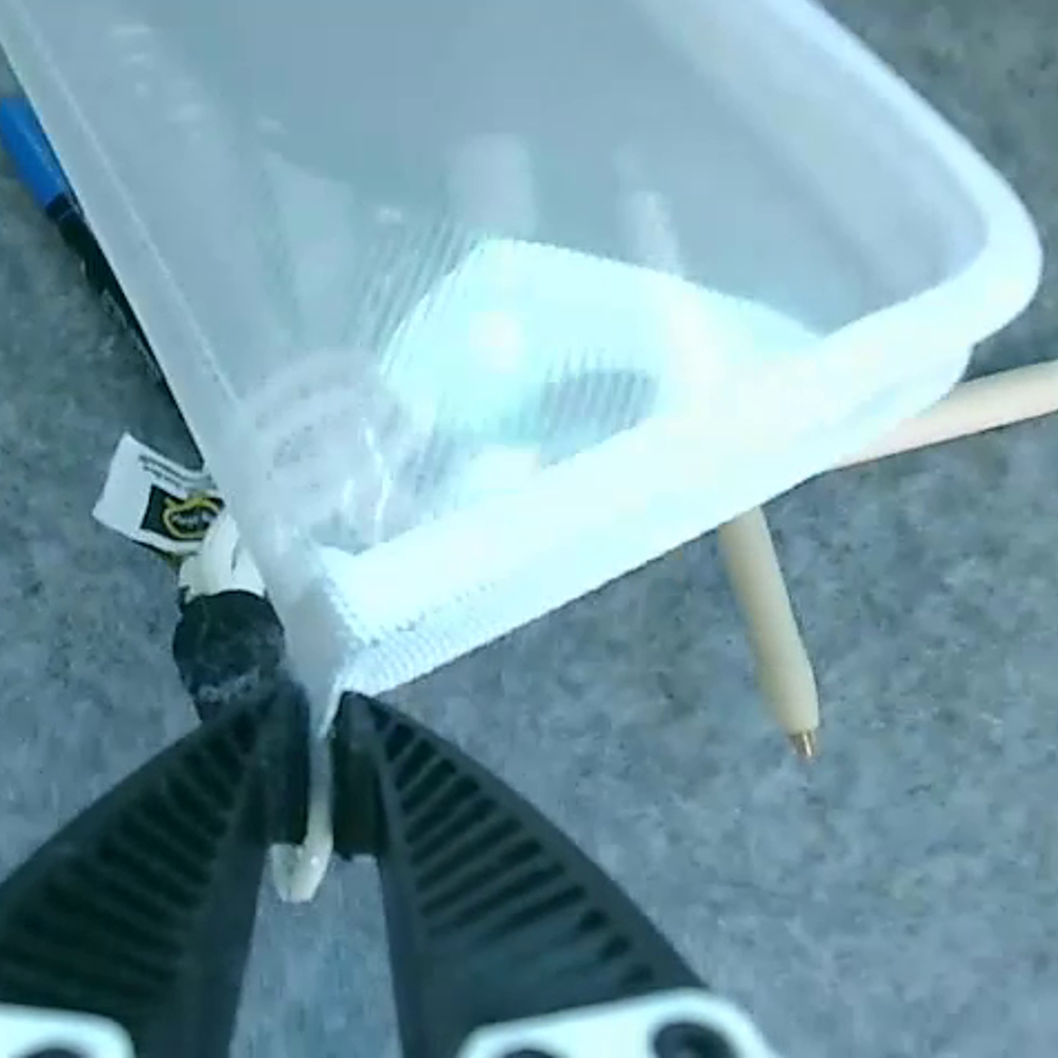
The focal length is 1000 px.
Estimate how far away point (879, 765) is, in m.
0.244
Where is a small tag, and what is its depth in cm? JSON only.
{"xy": [163, 503], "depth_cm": 23.7}
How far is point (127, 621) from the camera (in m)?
0.239
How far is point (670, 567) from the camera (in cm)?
24.2
